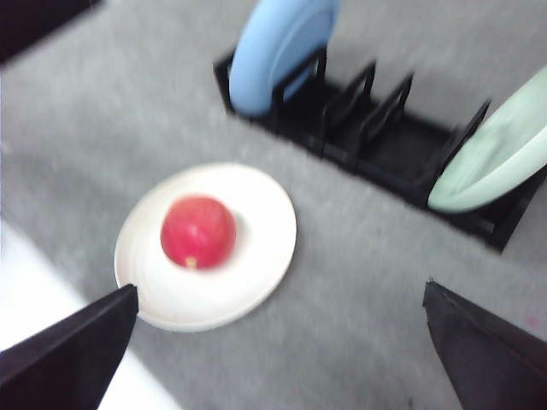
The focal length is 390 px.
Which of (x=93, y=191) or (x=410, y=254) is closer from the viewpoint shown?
(x=410, y=254)

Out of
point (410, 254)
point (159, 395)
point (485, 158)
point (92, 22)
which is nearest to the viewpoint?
point (159, 395)

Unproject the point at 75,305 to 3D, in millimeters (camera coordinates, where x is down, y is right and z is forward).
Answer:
(112, -225, 427)

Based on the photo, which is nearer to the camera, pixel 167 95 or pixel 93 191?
pixel 93 191

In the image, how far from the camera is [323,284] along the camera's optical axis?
15.75 inches

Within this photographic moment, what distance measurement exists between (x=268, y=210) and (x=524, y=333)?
369mm

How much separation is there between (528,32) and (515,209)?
1.331ft

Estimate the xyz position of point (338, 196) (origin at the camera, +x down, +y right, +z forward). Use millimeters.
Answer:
(-9, 69, 464)

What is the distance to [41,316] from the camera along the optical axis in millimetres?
425

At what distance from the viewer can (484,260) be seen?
0.390 meters

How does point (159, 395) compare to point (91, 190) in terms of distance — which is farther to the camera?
point (91, 190)

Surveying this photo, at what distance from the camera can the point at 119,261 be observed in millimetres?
425

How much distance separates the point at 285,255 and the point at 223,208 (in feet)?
0.269

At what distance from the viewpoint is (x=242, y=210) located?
0.465 metres

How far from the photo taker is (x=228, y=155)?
0.531 metres

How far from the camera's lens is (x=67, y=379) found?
0.275 ft

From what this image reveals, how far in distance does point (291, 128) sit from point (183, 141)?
0.537 feet

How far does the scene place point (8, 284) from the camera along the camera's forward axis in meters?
0.456

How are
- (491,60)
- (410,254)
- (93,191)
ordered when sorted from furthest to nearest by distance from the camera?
(491,60) → (93,191) → (410,254)

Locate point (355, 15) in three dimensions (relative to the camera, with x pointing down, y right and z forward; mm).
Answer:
(-333, 131, 688)

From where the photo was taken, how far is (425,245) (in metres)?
0.409

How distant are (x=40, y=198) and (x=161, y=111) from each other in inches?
8.36

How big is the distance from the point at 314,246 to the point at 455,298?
32.2 centimetres
